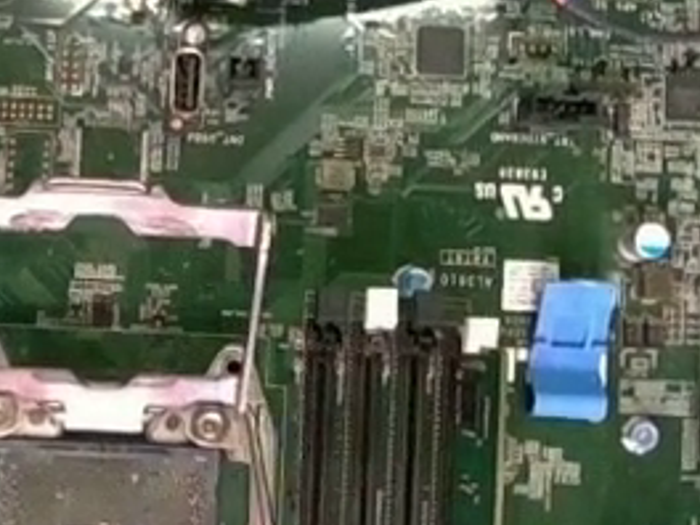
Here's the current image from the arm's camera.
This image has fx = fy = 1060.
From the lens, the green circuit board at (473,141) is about 24.6cm away.
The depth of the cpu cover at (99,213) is 22.8cm.
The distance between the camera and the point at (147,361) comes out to 23.0cm.
